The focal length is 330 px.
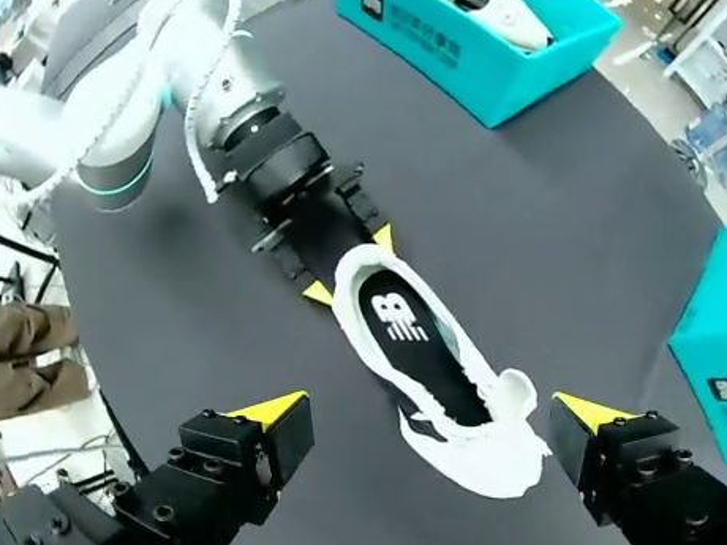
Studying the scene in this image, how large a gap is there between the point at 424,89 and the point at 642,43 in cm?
284.1

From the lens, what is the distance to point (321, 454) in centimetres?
32.3

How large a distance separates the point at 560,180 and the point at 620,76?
202.0 centimetres

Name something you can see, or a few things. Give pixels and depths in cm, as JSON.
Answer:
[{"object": "sneaker", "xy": [433, 373], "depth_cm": 30.7}]

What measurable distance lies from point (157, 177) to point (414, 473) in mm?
514

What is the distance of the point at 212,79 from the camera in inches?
9.17

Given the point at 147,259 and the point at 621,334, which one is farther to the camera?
the point at 147,259

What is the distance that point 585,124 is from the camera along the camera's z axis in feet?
1.295

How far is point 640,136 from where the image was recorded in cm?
38.9

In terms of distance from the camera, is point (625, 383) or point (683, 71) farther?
point (683, 71)

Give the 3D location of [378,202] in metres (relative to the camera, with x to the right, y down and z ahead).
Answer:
(0.016, -0.080, 0.378)

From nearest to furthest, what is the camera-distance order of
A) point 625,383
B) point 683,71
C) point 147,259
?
1. point 625,383
2. point 147,259
3. point 683,71

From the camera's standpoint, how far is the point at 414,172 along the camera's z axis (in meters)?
0.384

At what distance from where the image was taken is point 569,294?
342 millimetres

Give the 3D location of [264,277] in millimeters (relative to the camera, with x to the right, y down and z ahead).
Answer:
(-113, 5, 367)

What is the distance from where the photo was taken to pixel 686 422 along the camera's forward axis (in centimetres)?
28.4

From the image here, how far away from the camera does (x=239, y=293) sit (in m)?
0.365

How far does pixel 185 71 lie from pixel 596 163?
0.526 meters
